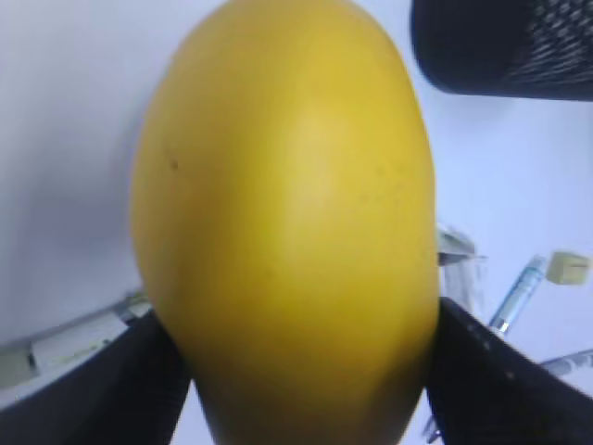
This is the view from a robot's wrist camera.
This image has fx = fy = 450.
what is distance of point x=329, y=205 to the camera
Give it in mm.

~71 mm

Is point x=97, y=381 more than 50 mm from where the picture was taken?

Yes

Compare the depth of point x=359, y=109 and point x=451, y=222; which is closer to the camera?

Point x=359, y=109

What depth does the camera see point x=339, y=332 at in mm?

~76 mm

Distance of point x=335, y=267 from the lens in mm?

~73 mm

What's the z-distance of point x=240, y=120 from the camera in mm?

~68 mm

